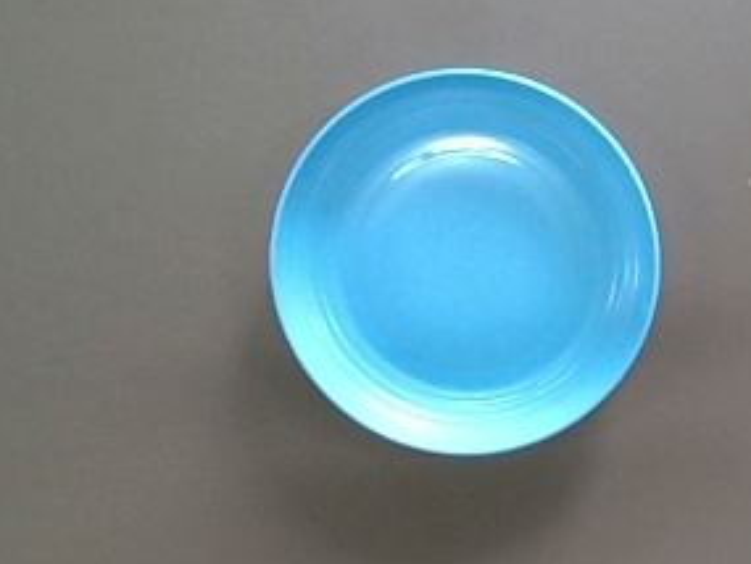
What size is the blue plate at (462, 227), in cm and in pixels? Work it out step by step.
Real size ≈ 19.6 cm
Edges: (272, 262), (660, 262)
Size in pixels = 660 - 272 = 388 px
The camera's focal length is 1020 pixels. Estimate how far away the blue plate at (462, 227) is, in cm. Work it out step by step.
Distance from the camera = focal length * real size / size in pixels = 1020 * 19.6 / 388 = 51.5 cm
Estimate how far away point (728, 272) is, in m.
0.543
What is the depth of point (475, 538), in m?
0.564
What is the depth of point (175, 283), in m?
0.543
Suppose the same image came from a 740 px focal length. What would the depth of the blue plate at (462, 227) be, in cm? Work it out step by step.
Distance from the camera = focal length * real size / size in pixels = 740 * 19.6 / 388 = 37.4 cm
